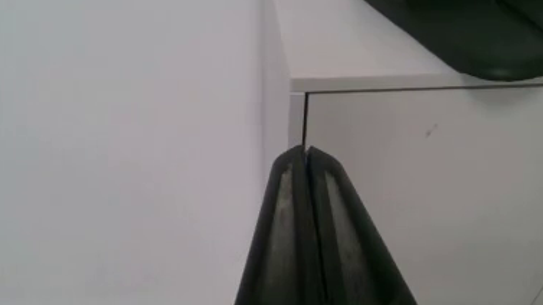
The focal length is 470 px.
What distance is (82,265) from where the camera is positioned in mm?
656

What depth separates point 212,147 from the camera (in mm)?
550

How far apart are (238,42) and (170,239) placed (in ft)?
0.981

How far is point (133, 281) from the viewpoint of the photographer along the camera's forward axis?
2.253 ft

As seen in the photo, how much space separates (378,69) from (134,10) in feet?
0.987

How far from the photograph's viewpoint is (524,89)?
0.820ft

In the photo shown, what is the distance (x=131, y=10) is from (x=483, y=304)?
0.413 m

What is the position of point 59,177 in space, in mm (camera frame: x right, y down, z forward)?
(-256, 31, 561)

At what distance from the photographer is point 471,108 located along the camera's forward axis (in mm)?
253

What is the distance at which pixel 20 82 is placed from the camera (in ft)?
1.598

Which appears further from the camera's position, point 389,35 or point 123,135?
point 123,135

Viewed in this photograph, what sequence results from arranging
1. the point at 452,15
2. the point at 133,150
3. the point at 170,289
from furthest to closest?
the point at 170,289, the point at 133,150, the point at 452,15

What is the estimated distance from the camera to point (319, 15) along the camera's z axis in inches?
11.49

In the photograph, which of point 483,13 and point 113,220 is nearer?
point 483,13

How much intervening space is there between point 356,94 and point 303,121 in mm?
31

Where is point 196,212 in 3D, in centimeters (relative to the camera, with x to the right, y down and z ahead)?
(-9.9, 7.9, 61.0)

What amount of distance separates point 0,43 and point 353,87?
38.8 centimetres

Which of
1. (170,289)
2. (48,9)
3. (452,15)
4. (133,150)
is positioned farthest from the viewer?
(170,289)

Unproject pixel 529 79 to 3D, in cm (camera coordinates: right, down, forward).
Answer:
(13.4, -3.8, 24.7)

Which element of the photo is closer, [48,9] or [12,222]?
[48,9]

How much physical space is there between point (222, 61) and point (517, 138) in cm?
30.2

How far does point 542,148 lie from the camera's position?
11.00 inches

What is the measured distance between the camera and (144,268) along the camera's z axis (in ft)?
2.201
